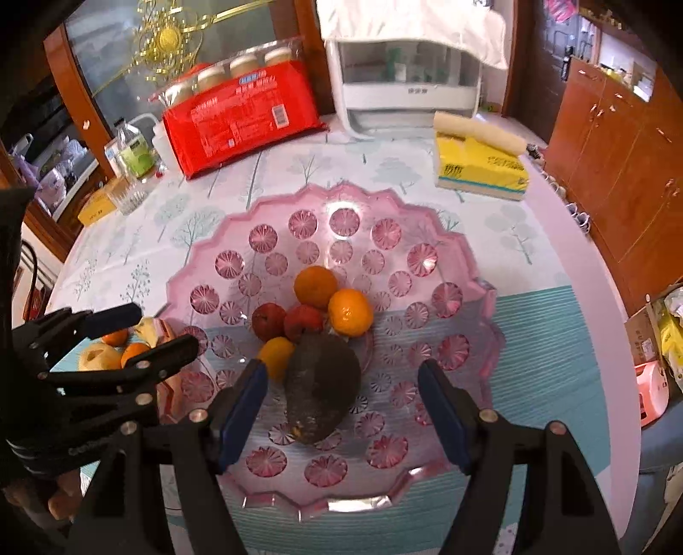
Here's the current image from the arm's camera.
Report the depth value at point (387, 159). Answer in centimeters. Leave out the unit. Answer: 37
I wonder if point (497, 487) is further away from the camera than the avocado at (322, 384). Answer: No
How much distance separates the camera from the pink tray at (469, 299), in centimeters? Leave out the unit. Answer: 18
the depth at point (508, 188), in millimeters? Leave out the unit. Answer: 289
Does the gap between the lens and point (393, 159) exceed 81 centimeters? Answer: No
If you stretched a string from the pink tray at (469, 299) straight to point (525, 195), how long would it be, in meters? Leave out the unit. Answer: 0.28
